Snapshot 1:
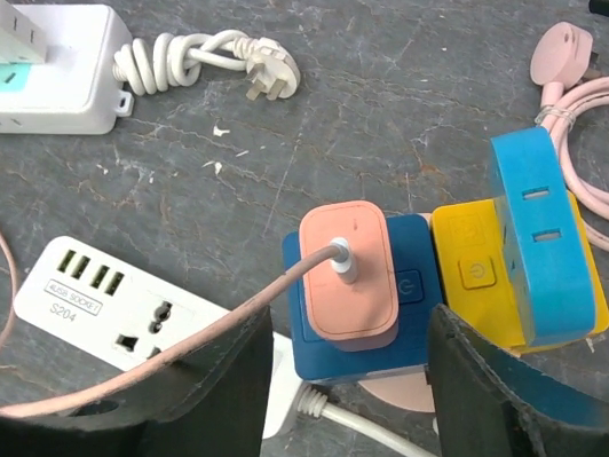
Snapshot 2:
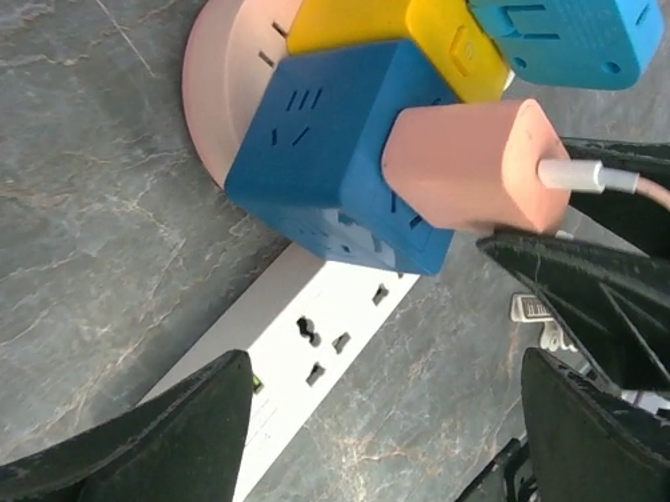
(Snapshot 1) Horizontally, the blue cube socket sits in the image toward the right.
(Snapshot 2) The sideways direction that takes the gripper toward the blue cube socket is right.
